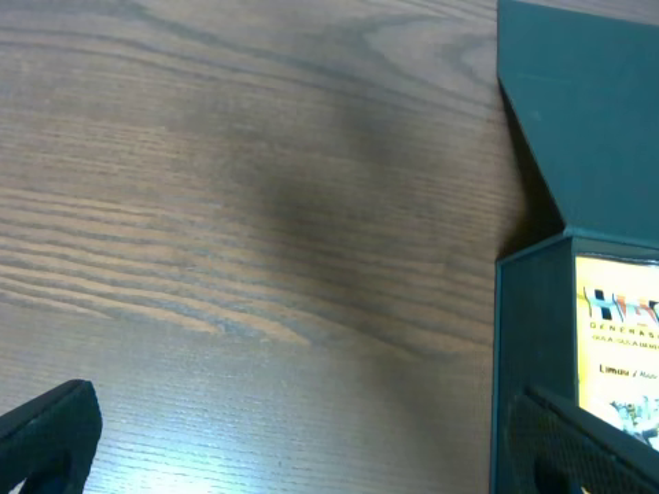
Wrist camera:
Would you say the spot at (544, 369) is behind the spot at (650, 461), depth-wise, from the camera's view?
Yes

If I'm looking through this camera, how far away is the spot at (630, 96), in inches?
Approx. 15.5 in

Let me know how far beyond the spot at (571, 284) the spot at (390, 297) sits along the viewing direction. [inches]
Approx. 2.6 in

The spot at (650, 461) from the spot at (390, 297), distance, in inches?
Approx. 10.1 in

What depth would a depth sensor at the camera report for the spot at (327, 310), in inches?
Approx. 12.3 in

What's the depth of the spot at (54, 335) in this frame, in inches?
Approx. 11.1 in

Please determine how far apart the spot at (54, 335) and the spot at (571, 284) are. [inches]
Approx. 12.6 in

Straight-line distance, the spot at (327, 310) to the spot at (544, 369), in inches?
Approx. 5.4 in

